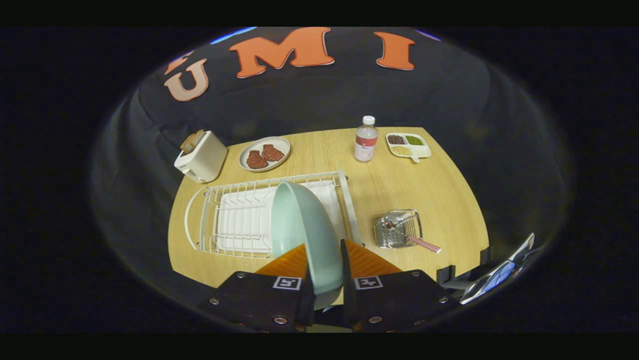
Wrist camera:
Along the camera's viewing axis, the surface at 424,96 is 46 cm out.
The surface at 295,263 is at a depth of 10 cm.
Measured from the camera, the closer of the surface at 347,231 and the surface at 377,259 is the surface at 377,259.
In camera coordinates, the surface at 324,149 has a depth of 54 cm.
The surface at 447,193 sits 41 cm from the camera.
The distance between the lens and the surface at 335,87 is 46 cm.
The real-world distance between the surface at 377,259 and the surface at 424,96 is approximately 70 cm.
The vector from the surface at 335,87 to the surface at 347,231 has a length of 51 cm.
